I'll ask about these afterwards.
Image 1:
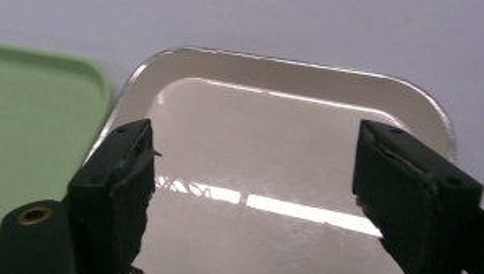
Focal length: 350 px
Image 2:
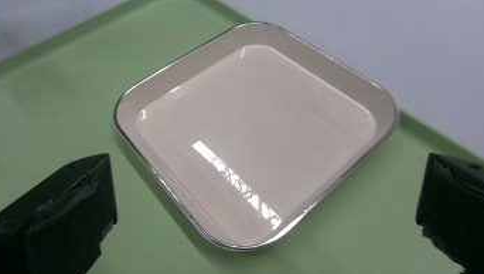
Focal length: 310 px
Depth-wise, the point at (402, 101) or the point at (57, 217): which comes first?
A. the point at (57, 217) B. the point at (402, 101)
A. the point at (57, 217)

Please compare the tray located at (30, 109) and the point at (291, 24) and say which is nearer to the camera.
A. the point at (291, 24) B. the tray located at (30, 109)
B. the tray located at (30, 109)

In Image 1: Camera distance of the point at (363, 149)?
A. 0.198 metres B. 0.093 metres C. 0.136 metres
B. 0.093 metres

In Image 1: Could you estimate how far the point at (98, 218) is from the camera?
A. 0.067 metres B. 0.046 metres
A. 0.067 metres

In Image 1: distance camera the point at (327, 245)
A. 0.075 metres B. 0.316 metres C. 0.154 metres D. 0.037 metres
C. 0.154 metres

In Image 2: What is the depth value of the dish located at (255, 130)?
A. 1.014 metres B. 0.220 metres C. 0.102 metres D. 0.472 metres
B. 0.220 metres

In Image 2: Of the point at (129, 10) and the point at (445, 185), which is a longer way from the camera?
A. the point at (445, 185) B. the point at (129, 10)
B. the point at (129, 10)

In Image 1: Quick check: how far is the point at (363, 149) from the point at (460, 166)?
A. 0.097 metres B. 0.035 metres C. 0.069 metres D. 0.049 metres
A. 0.097 metres

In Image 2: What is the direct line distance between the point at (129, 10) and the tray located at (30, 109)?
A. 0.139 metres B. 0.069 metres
A. 0.139 metres

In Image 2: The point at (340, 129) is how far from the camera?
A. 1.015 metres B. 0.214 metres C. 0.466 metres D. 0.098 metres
B. 0.214 metres

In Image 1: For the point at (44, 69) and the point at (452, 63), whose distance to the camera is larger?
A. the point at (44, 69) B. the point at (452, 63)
A. the point at (44, 69)

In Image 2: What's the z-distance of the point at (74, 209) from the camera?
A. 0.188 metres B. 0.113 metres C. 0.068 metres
C. 0.068 metres

